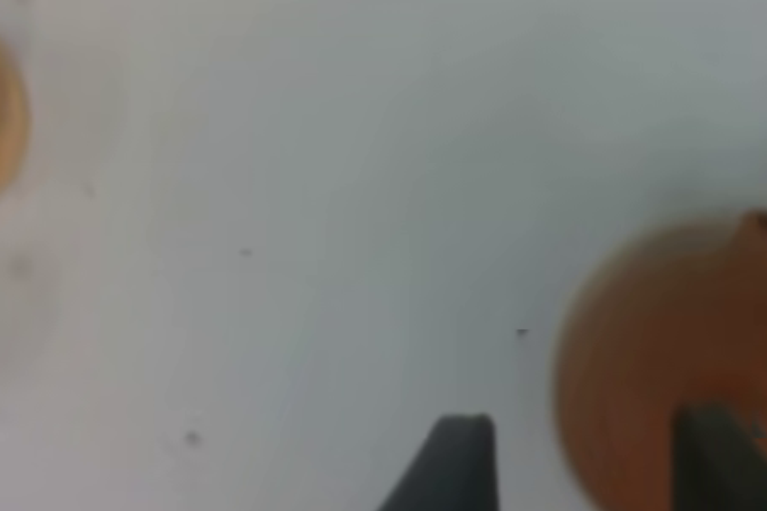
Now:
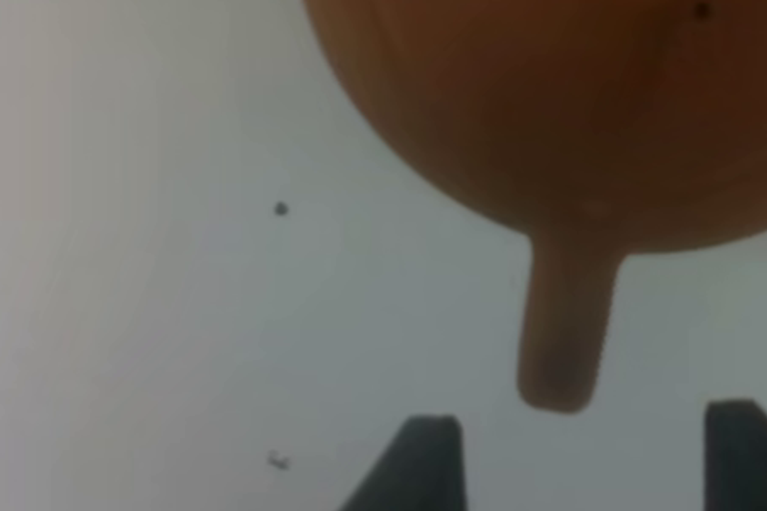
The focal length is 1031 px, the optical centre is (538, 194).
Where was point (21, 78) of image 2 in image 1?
[317, 434]
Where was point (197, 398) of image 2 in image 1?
out of view
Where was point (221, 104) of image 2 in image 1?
hidden
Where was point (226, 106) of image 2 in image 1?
hidden
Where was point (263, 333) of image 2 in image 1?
out of view
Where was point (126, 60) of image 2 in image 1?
[384, 433]
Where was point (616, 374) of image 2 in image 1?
out of view
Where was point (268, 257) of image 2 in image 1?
out of view
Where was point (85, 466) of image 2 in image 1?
out of view
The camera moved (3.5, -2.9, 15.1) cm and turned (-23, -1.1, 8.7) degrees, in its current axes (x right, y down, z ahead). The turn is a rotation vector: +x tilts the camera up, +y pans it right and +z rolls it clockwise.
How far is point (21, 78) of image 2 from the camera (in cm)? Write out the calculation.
Match in image 1: (317, 434)
Lens distortion: small
Corrected for the turn = (317, 434) rotated by (23, 1.1, -8.7) degrees = (348, 44)
Disparity in x = 348 - 21 = 327 px
Pixels from centre = 348 - 538 = -190 px
Depth = (focal length × move right - pixels from centre × move ahead) / disparity = (1031 × 3.5 - (-190) × 15.1) / 327 = (3608.5 - (-2869)) / 327 = 6477.5 / 327 = 19.8 cm
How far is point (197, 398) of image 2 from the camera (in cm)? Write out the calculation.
Match in image 1: out of view, so can't triangulate
Estimated depth ≈ 21.4 cm
